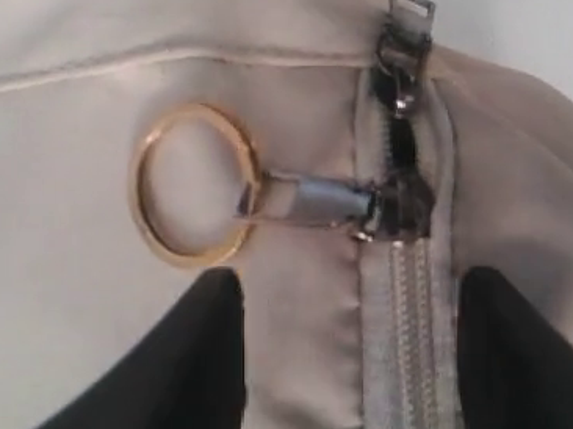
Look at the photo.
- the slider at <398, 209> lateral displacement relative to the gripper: right by 0.3 inches
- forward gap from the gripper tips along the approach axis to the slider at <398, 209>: 0.8 inches
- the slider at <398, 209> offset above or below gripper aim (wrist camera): up by 0.4 inches
